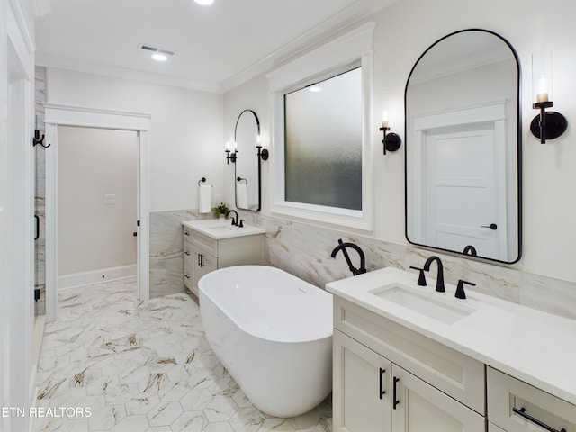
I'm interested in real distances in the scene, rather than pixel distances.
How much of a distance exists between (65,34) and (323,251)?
289 centimetres

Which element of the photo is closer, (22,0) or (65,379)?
(22,0)

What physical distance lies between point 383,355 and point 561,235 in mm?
919

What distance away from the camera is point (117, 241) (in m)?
4.69

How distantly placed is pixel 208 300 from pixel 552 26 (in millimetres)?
2466

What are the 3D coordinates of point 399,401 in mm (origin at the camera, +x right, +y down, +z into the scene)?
(471, 788, 1345)

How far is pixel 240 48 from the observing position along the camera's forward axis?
2.99 metres

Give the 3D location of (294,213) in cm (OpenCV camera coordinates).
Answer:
(6, -2, 300)

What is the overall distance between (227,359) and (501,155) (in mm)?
1998

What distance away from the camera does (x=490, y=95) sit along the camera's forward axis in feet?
5.14

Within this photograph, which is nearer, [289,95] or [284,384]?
[284,384]

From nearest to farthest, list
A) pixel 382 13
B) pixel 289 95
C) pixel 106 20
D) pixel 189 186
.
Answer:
pixel 382 13 → pixel 106 20 → pixel 289 95 → pixel 189 186

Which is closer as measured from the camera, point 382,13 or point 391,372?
point 391,372

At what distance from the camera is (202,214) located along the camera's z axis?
416cm

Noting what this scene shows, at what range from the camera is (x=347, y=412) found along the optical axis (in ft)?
5.28

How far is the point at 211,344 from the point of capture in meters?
2.37

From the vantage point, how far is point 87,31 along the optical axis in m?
2.65

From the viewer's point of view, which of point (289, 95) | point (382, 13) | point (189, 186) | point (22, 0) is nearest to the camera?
point (22, 0)

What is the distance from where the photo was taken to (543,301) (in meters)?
1.41

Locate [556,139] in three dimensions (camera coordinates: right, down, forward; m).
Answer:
(1.15, -0.33, 1.36)

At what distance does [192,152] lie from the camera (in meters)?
4.04

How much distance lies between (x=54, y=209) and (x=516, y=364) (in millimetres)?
3911

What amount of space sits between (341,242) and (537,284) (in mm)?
1154
